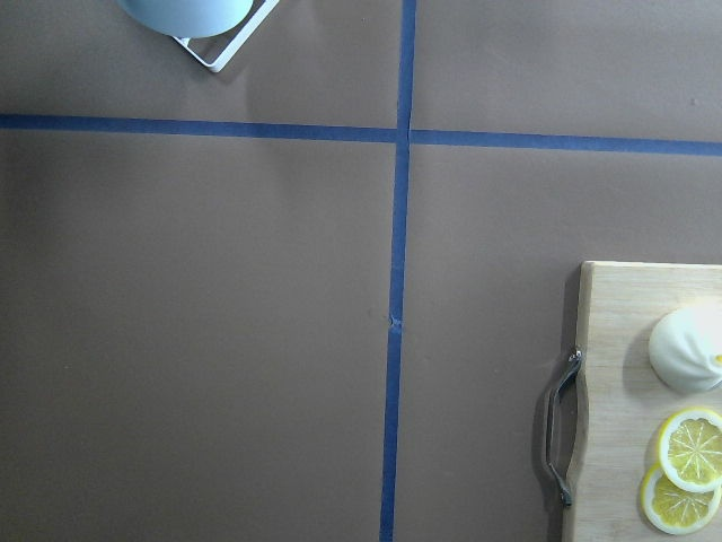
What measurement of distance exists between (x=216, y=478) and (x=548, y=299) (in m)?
0.266

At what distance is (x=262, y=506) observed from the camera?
373 millimetres

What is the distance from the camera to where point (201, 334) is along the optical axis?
36.4 cm

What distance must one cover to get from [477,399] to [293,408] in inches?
5.12

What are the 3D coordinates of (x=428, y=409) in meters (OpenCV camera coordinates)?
(0.047, 0.096, 0.372)

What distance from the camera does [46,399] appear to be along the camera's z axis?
364mm

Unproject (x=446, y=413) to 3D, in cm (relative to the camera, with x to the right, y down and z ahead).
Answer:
(6.0, 9.9, 37.2)

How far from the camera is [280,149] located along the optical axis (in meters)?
0.357

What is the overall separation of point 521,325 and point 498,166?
4.42 inches

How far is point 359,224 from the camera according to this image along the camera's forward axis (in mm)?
362

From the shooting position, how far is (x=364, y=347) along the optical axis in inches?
14.48

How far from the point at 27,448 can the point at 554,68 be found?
450 mm

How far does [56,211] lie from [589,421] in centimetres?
39.1

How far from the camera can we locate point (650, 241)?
0.367m

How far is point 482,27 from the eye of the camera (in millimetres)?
355

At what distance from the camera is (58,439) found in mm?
366

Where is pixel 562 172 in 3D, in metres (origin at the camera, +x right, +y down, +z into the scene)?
(0.139, -0.070, 0.363)

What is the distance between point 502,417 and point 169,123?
1.008ft
